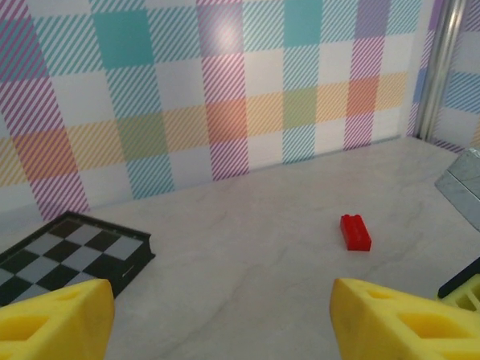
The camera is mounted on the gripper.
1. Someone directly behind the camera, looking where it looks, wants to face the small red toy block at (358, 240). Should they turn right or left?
Right.
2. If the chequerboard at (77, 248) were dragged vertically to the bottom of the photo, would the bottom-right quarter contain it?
No.
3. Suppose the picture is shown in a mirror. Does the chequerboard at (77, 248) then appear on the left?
No.
